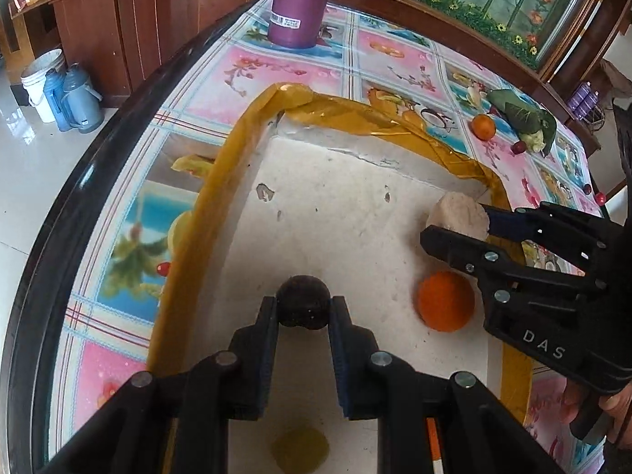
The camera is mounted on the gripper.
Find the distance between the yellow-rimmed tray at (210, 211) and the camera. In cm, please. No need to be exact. 11 centimeters.
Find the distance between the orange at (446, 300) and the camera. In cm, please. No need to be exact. 13 centimeters.
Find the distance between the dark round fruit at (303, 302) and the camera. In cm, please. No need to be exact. 11 centimeters.
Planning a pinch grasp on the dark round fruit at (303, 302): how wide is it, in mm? 22 millimeters.
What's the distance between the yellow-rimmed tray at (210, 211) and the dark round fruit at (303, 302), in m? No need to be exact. 0.05 meters.
